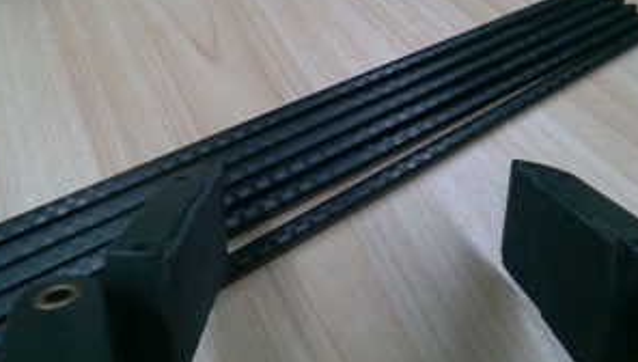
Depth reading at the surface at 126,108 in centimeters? 13.5 centimeters.
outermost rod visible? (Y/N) Y.
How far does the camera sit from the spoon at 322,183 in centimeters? I don't see any spoon in this image.
